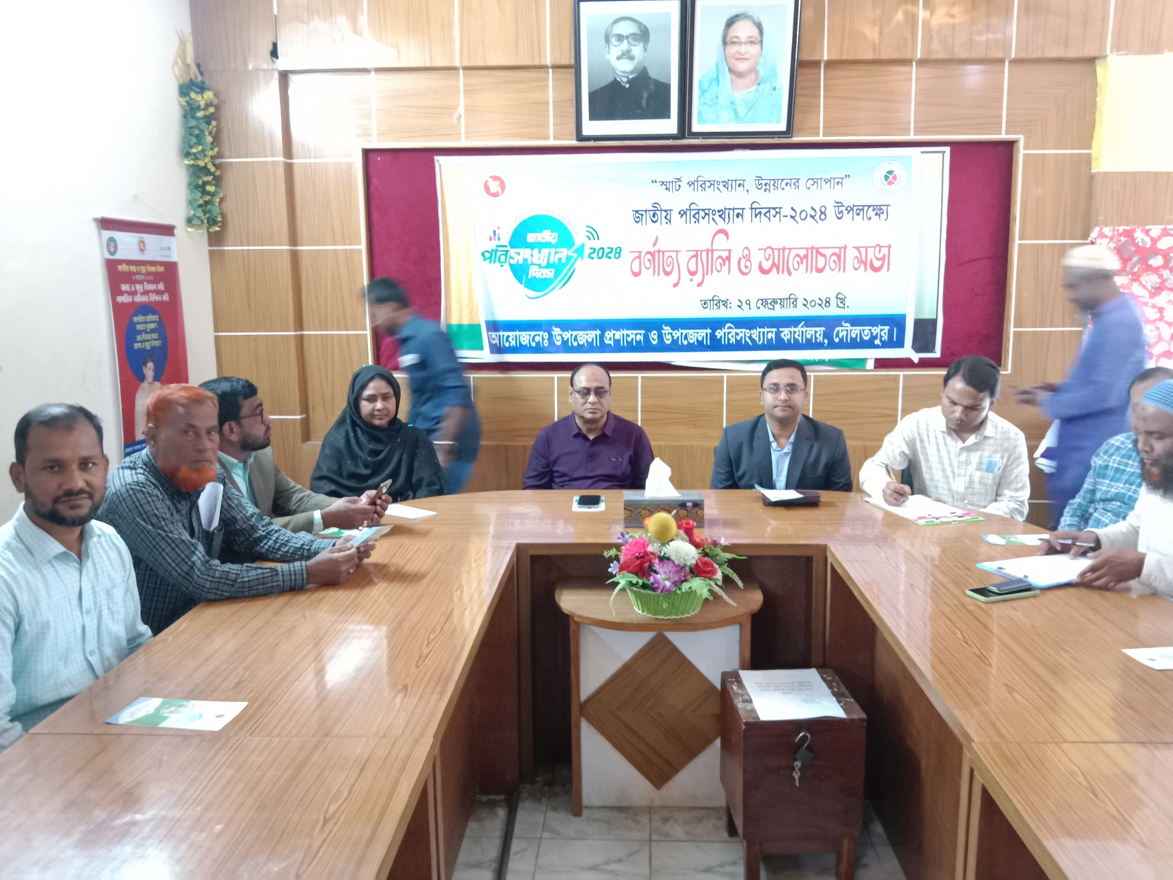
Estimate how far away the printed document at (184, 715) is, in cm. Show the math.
Edge pixels: (106, 721), (246, 702)
Actual size across the line of sight ≈ 25.1 cm
Apparent size = √((246 − 106)² + (721 − 702)²) = 141 px
Focal length ≈ 920 px
Depth = focal length × actual size ÷ apparent size = 920 × 25.1 ÷ 141 = 163.8 cm
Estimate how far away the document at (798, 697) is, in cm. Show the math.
Edge pixels: (738, 671), (845, 716)
Actual size across the line of sight ≈ 30.3 cm
Apparent size = √((845 − 738)² + (716 − 671)²) = 116 px
Depth = focal length × actual size ÷ apparent size = 920 × 30.3 ÷ 116 = 240.3 cm
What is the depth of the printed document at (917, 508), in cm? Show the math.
Edge pixels: (865, 499), (983, 520)
Actual size across the line of sight ≈ 38.5 cm
Apparent size = √((983 − 865)² + (520 − 499)²) = 120 px
Depth = focal length × actual size ÷ apparent size = 920 × 38.5 ÷ 120 = 295.2 cm
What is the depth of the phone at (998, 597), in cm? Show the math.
Edge pixels: (965, 593), (1039, 593)
Actual size across the line of sight ≈ 17.9 cm
Apparent size = 1039 − 965 = 74 px
Depth = focal length × actual size ÷ apparent size = 920 × 17.9 ÷ 74 = 222.5 cm
